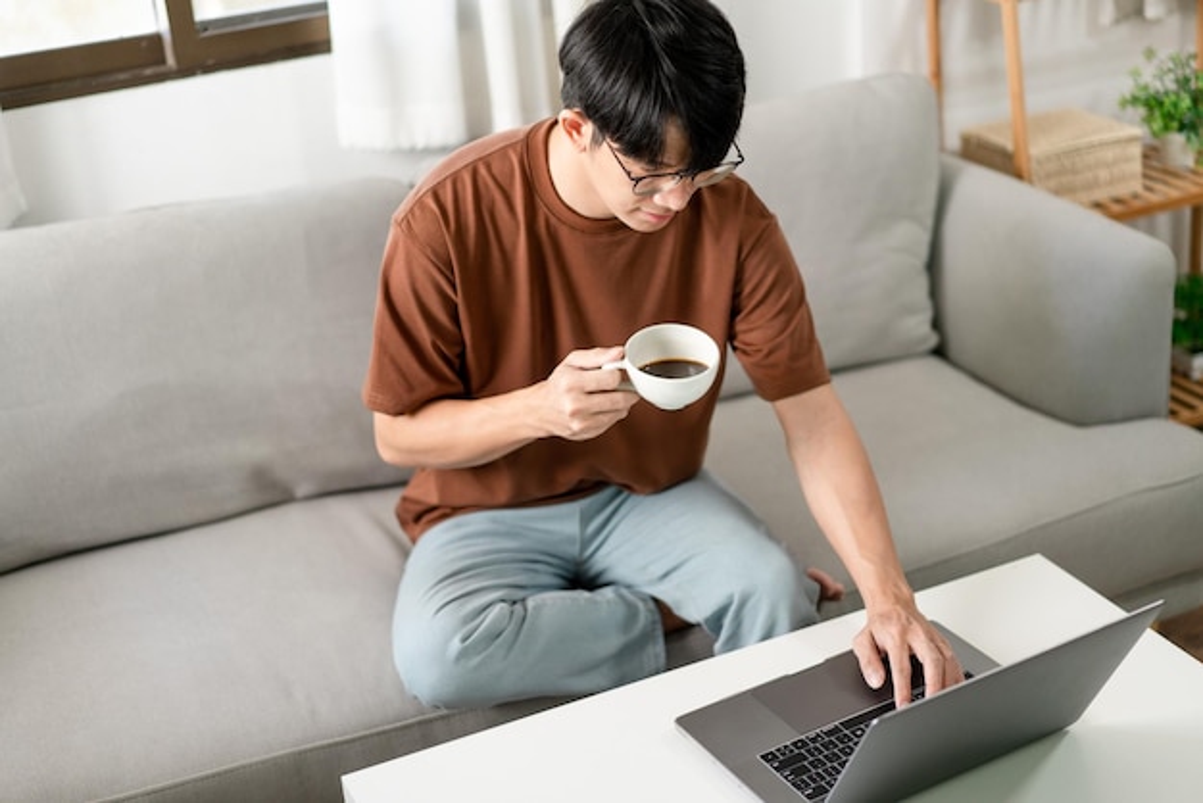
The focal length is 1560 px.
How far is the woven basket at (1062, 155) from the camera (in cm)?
292.0
